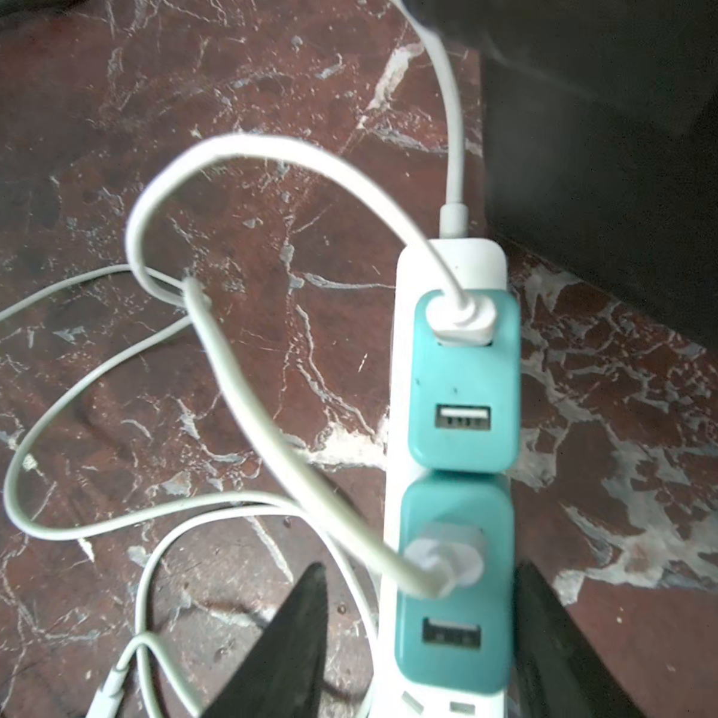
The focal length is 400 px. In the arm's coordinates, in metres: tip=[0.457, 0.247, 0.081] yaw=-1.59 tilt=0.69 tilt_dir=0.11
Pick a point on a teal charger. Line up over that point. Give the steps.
Teal charger: pixel (486, 597)
Where the gripper would land: (418, 583)
Error right in the picture ≈ 0.015 m
Error up in the picture ≈ 0.000 m
Picture right, in the arm's axes = (cos(yaw), sin(yaw)) = (cos(-1.59), sin(-1.59)) = (-0.019, -1.000)
Picture up, in the arm's axes = (-sin(yaw), cos(yaw)) = (1.000, -0.019)
Move = error right × picture right + error up × picture up = 0.015 × (-0.019, -1.000) + 0.000 × (1.000, -0.019) = (0.000, -0.015) m
Goal = tip + move = (0.457, 0.247) + (0.000, -0.015) = (0.457, 0.232) m
Distance to move = √(0.000² + (-0.015)²) = 0.015 m
Lined up already (within 0.02 m)? 0.015 < 0.02, so yes
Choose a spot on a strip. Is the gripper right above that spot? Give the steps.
Strip: pixel (465, 260)
Where the gripper would land: (418, 583)
Error right in the picture ≈ 0.013 m
Error up in the picture ≈ 0.091 m
Picture right, in the arm's axes = (cos(yaw), sin(yaw)) = (cos(-1.59), sin(-1.59)) = (-0.019, -1.000)
Picture up, in the arm's axes = (-sin(yaw), cos(yaw)) = (1.000, -0.019)
Move = error right × picture right + error up × picture up = 0.013 × (-0.019, -1.000) + 0.091 × (1.000, -0.019) = (0.091, -0.015) m
Goal = tip + move = (0.457, 0.247) + (0.091, -0.015) = (0.548, 0.232) m
Distance to move = √(0.091² + (-0.015)²) = 0.092 m
Lined up (within 0.02 m)? 0.092 ≥ 0.02, so no
